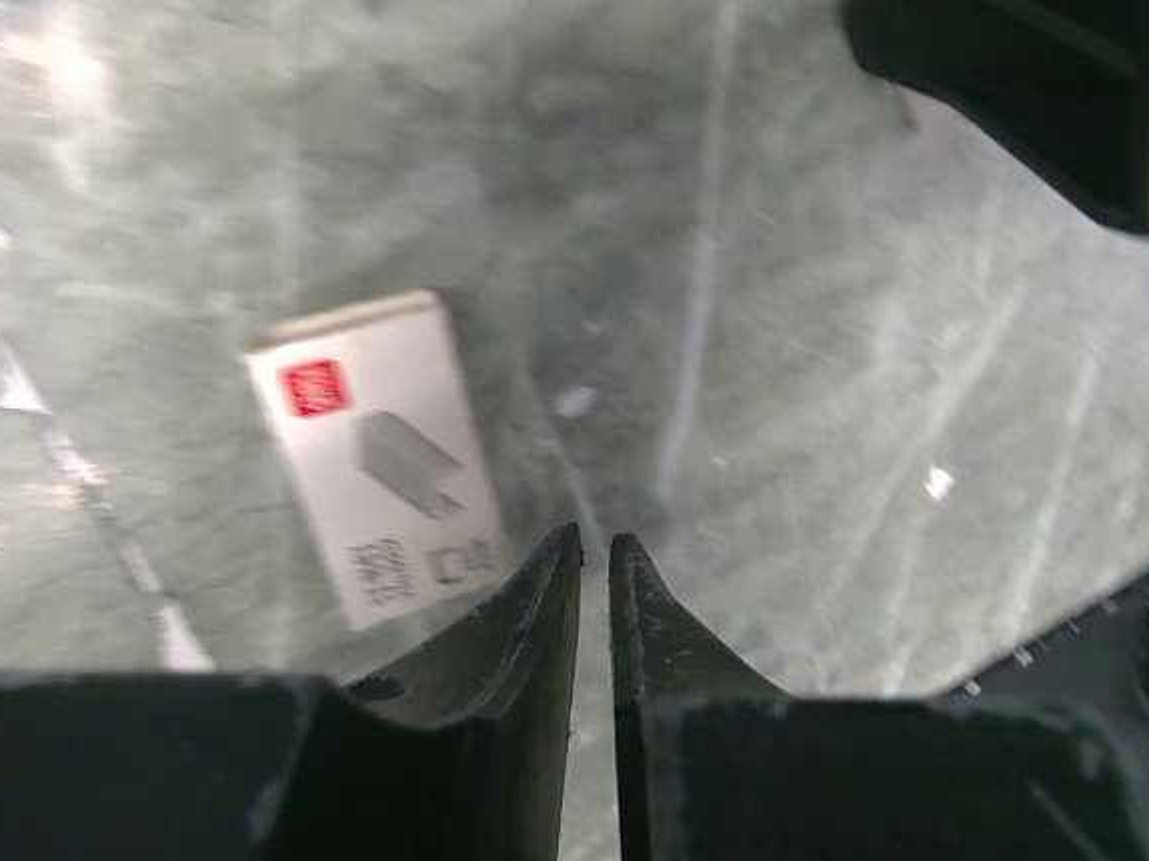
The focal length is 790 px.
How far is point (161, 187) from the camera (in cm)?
12.0
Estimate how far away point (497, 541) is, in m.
0.147
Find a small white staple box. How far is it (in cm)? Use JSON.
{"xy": [359, 383], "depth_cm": 12.5}
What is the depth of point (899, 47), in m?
0.140
